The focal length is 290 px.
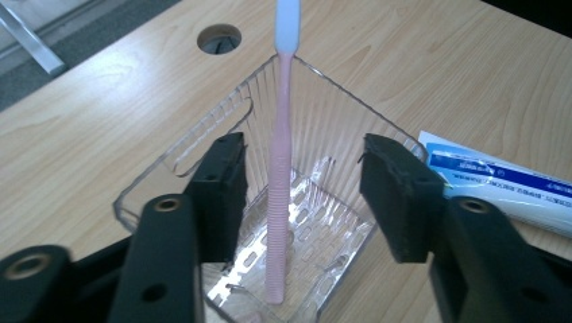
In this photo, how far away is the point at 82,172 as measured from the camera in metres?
0.246

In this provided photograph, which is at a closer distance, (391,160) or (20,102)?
(391,160)

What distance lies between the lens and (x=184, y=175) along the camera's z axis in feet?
0.452

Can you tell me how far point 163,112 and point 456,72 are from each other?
0.293 meters

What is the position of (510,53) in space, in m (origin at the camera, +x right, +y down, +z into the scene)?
(0.240, -0.115, 0.308)

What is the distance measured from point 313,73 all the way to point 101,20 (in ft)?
4.860

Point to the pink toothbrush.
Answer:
(278, 182)

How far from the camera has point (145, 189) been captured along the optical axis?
123 mm

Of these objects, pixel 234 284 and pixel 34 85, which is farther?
pixel 34 85

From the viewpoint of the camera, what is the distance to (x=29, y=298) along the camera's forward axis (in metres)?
0.050

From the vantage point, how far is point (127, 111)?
275 millimetres

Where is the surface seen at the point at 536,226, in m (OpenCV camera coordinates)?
(0.193, 0.051, 0.223)

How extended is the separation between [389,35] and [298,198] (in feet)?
0.708

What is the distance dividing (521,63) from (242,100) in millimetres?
318

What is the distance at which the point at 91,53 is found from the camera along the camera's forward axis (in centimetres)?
116.3

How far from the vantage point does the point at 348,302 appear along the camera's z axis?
20.0 centimetres

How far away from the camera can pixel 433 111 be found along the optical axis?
0.896 ft

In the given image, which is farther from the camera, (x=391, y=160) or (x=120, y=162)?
(x=120, y=162)

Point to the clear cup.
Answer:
(308, 228)
